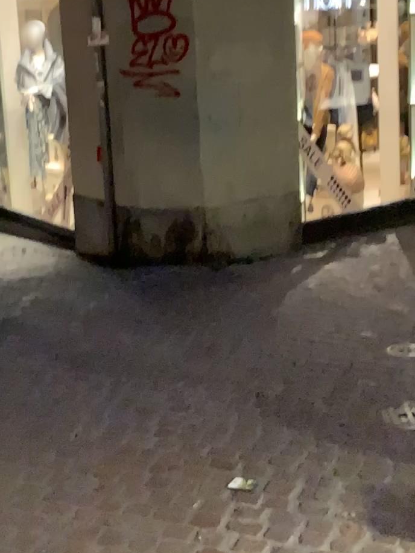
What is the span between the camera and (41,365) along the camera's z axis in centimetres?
469

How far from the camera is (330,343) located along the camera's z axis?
199 inches

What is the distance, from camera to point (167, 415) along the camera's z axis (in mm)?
4096

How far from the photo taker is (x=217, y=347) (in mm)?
5000

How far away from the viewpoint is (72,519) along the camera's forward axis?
316cm

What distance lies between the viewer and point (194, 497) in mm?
3335

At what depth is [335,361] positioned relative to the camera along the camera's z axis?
15.6ft

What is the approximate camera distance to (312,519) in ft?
10.4
